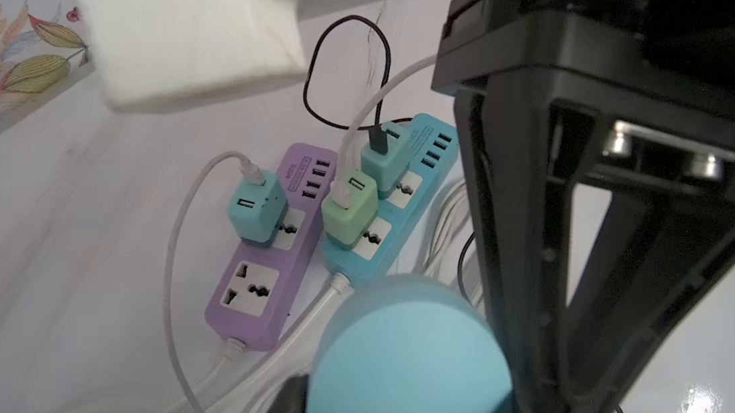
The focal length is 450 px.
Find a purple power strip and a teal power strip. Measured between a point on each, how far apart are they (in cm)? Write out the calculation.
Purple power strip: pixel (247, 311), depth ≈ 32.1 cm
Teal power strip: pixel (362, 261), depth ≈ 34.4 cm
Difference across the image ≈ 8.5 cm
Depth difference = 34.4 - 32.1 = 2.3 cm
Total distance = √(difference across the image² + depth difference²) = √(8.5² + 2.3²) = 8.8 cm
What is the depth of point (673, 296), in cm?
9.6
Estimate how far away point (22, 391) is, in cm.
31.8
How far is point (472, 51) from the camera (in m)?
0.110
